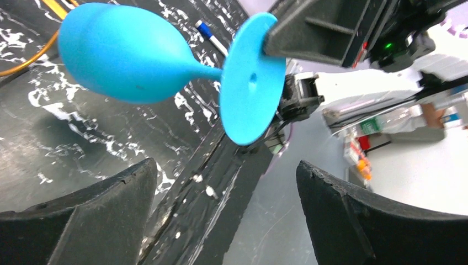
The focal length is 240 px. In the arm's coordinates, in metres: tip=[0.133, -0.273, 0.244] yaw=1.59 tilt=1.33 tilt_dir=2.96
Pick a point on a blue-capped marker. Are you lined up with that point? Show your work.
Blue-capped marker: pixel (202, 27)
Spot straight below the gripper: (113, 197)
Offset right in the picture ≈ 0.109 m
Offset up in the picture ≈ 0.354 m
Picture right, in the arm's axes = (cos(yaw), sin(yaw)) = (cos(1.59), sin(1.59)) = (-0.019, 1.000)
Picture up, in the arm's axes = (-sin(yaw), cos(yaw)) = (-1.000, -0.019)
Move = offset right · picture right + offset up · picture up = 0.109 · (-0.019, 1.000) + 0.354 · (-1.000, -0.019) = (-0.356, 0.102) m
New position = tip + move = (0.133, -0.273) + (-0.356, 0.102) = (-0.223, -0.171) m
Distance to move = √((-0.356)² + 0.102²) = 0.370 m
Lined up (within 0.02 m)? 0.370 ≥ 0.02, so no
